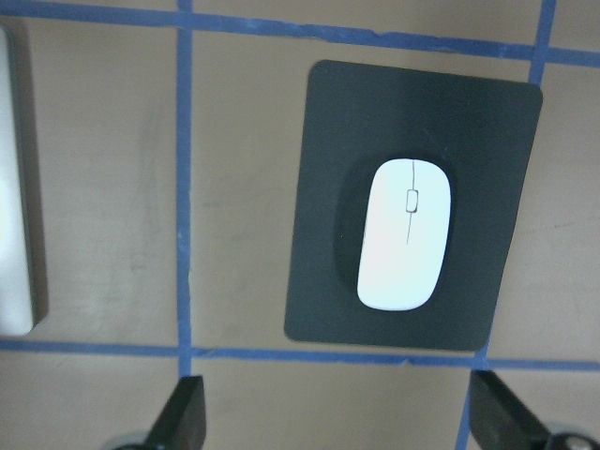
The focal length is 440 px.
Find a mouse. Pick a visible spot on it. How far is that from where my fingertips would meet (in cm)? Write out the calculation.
Where the fingertips would meet: at (334, 383), depth: about 16.0 cm
Mouse: at (407, 222), depth: about 29.3 cm
Ahead = object depth - fingertip depth = 29.3 - 16.0 = 13.3 cm
Right of the fingertips: about 5.9 cm
Down from the fingertips: about -6.0 cm
Distance = sqrt(ahead^2 + right^2 + down^2) = sqrt(13.3^2 + 5.9^2 + (-6.0)^2) = 15.7 cm
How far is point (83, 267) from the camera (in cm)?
31.1
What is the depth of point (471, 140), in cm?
30.3
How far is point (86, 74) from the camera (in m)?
0.276
